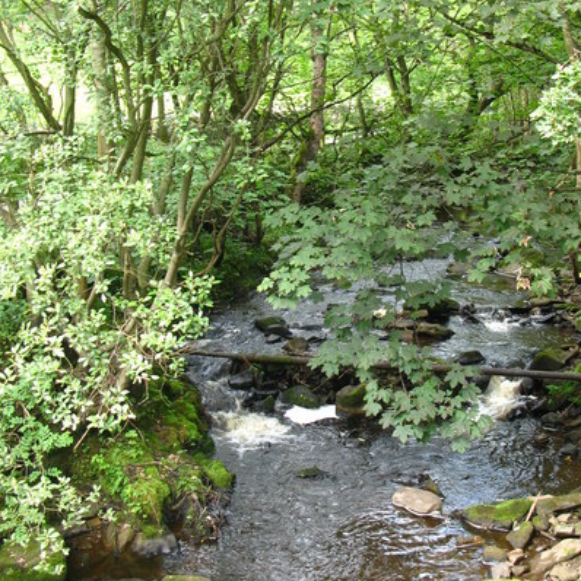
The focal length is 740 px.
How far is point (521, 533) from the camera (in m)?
7.471
